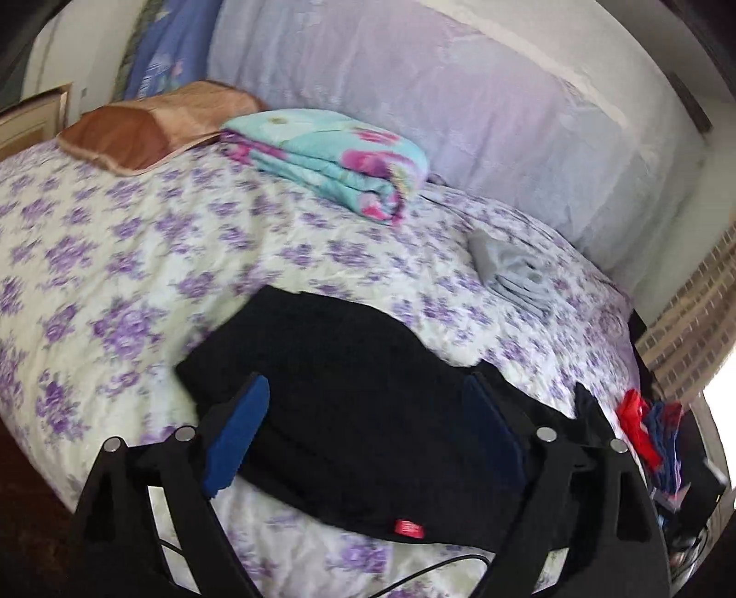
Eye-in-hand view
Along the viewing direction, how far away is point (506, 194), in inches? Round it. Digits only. 31
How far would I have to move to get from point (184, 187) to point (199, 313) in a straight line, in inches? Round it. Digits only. 10
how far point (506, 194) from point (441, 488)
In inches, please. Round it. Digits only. 35
